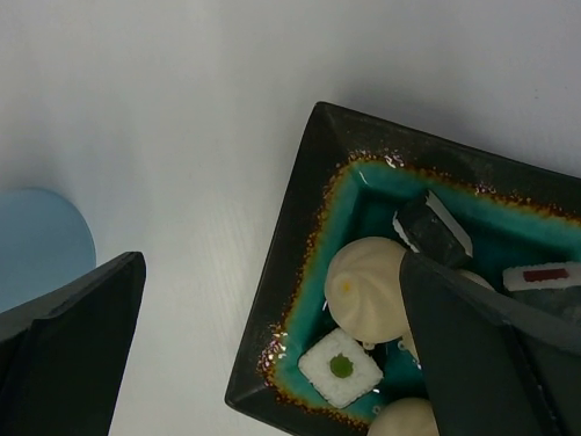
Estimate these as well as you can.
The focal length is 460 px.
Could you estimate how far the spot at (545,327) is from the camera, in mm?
86mm
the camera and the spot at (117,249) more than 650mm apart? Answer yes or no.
no
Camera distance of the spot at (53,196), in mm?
335mm
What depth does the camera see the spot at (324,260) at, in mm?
288mm
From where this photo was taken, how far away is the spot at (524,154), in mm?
268mm
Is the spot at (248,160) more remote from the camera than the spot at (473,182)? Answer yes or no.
yes
